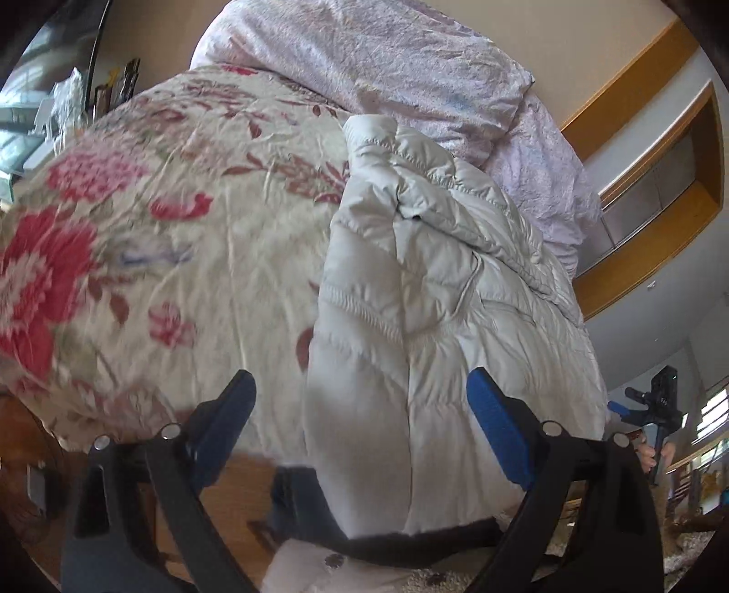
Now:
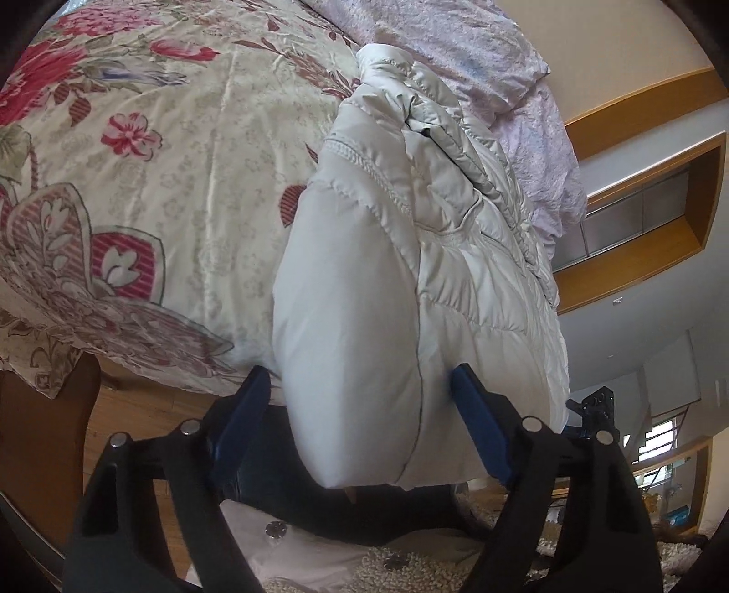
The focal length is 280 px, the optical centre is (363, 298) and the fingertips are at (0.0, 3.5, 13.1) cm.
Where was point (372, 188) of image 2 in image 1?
[362, 331]
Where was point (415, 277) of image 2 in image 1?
[406, 392]
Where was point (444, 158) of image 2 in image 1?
[438, 237]
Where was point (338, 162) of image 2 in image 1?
[332, 312]
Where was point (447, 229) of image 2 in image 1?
[442, 320]
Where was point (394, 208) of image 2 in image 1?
[383, 340]
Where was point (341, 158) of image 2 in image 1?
[334, 307]
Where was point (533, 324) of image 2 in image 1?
[545, 366]
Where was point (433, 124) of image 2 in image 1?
[422, 208]
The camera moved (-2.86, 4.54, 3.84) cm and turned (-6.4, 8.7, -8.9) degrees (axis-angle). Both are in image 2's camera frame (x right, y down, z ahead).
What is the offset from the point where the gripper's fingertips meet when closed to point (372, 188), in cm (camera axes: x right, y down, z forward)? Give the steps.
Same point in image 1: (362, 331)
Lens distortion: small
Corrected for the turn = (362, 331) rotated by (6.4, -8.7, 8.9) degrees = (317, 296)
Disparity in y = 296 − 188 = 108 px
Pixels from centre = 296 − 298 = -2 px
Depth = (focal length × move down − pixels from centre × move ahead) ÷ disparity = (280 × 4.54 − (-2) × 3.84) ÷ 108 = (1271.2 − (-7.68)) ÷ 108 = 1278.88 ÷ 108 = 11.8 cm
Right of the camera ≈ 0.4 cm
Down from the camera ≈ -4.9 cm
From the fingertips = (right, down, depth) − fingertips = (0.4, -4.9, 11.8) − (0.0, 3.5, 13.1) = (0.4, -8.4, -1.3) cm
Between the fingers? no
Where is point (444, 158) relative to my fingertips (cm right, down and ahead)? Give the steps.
Same point in image 1: (438, 237)
Lens distortion: too large to triangulate
Estimated depth ≈ 21.5 cm
Right of the camera ≈ 7.1 cm
Down from the camera ≈ -12.2 cm
From the fingertips = (right, down, depth) − fingertips = (7.1, -12.2, 21.5) − (0.0, 3.5, 13.1) = (7.1, -15.7, 8.4) cm
Between the fingers? no
